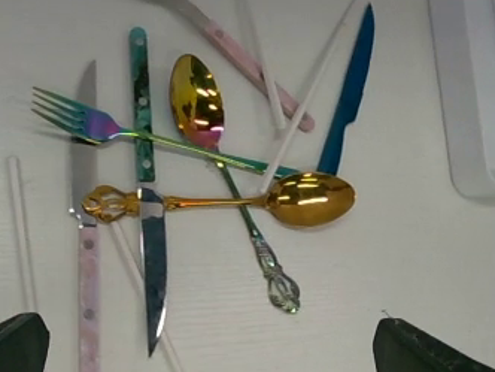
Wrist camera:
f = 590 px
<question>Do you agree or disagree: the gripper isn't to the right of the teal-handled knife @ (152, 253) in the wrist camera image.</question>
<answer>disagree</answer>
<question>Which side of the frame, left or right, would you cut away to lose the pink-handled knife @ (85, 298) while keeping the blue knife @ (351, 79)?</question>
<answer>left</answer>
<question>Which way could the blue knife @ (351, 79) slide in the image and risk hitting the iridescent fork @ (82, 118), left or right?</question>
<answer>left</answer>
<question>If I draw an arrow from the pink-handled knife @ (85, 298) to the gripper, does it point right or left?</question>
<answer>right</answer>
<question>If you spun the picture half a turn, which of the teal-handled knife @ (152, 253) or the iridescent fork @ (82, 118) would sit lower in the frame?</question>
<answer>the iridescent fork</answer>
